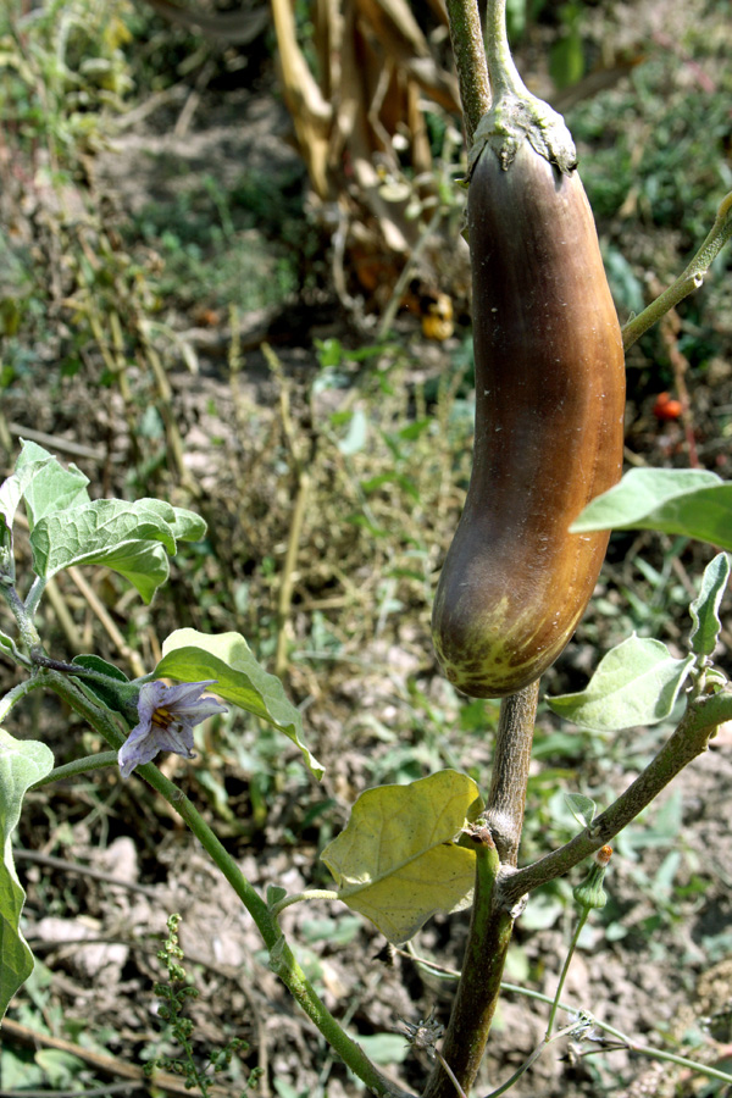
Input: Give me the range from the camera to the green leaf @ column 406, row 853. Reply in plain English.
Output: 55.9 centimeters or so.
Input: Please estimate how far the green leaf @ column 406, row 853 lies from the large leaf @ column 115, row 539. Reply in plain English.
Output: Around 17.6 centimeters.
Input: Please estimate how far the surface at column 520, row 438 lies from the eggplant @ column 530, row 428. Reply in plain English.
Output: The distance is about 0.5 centimeters.
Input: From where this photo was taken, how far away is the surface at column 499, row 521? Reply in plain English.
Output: It's roughly 48.7 centimeters from the lens.
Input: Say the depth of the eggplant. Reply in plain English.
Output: About 47.7 centimeters.
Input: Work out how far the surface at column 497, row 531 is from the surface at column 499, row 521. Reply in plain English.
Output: approx 0.4 centimeters
